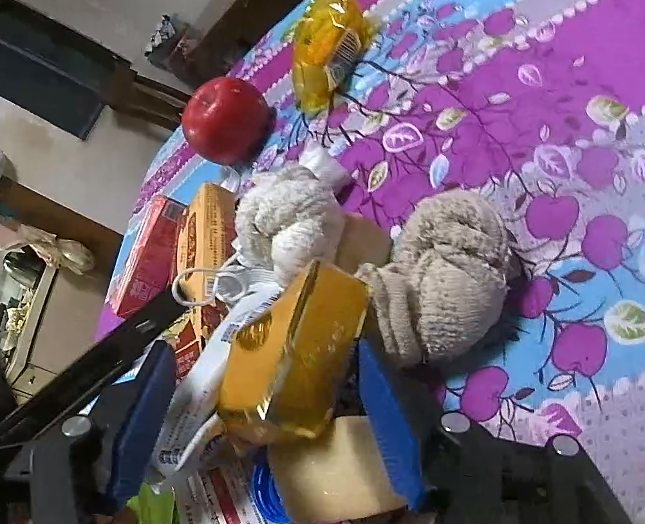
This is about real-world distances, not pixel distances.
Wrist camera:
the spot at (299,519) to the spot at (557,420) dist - 9.2 centimeters
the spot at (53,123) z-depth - 138.2 centimeters
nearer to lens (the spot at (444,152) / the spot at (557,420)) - the spot at (557,420)
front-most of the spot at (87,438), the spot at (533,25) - the spot at (87,438)
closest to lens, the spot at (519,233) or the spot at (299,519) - the spot at (299,519)
